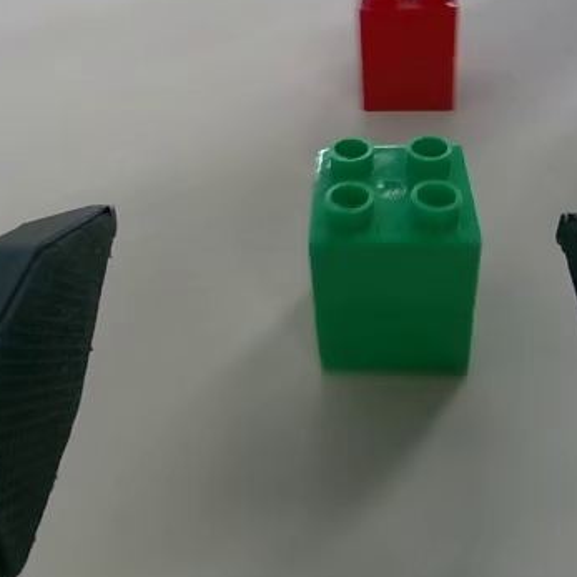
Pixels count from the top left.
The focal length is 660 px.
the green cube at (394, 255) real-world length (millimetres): 50
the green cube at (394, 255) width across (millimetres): 32
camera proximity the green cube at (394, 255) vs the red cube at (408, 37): green cube
